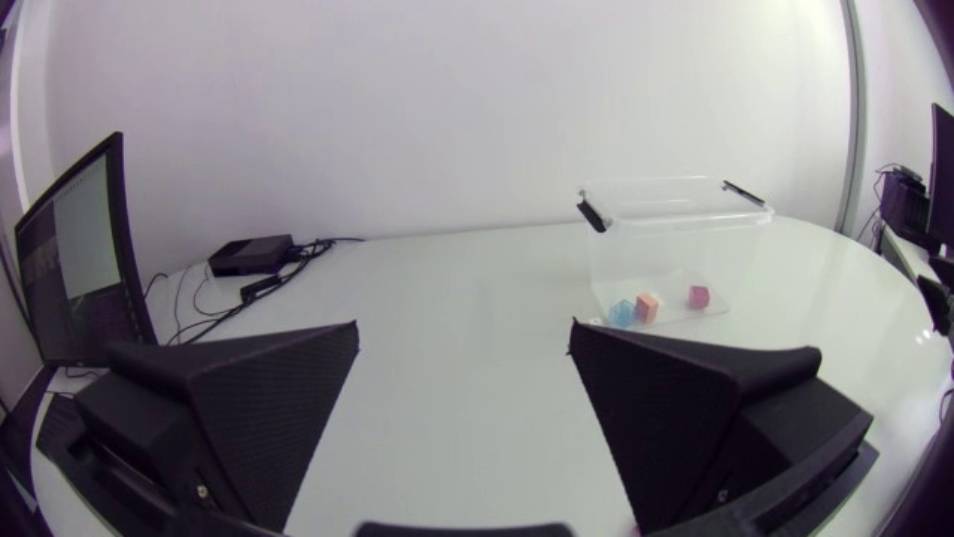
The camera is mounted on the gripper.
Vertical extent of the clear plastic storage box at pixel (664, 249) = 17.8 centimeters
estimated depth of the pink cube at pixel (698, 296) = 39.8 centimeters
